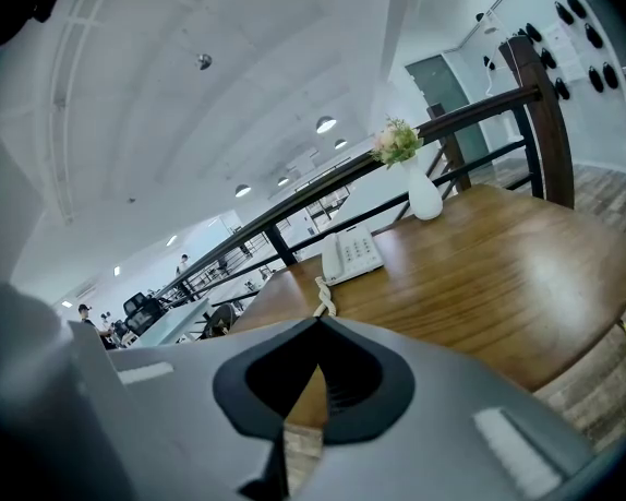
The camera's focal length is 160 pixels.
Input: Which has the lower depth value, the telephone at 352,253 or the spot at pixel 388,189?
Output: The telephone at 352,253
Input: Out of the spot at pixel 253,130 and the spot at pixel 385,259, which is closer in?
Output: The spot at pixel 385,259
Input: Please report the distance between the lens and the spot at pixel 286,102. I need it in metres.
Output: About 3.15 metres
Input: Depth estimate for the spot at pixel 271,115, please. I need it in metres.
Output: About 3.38 metres
Input: Depth to the spot at pixel 425,127, please. I need it in metres.
Output: About 0.47 metres
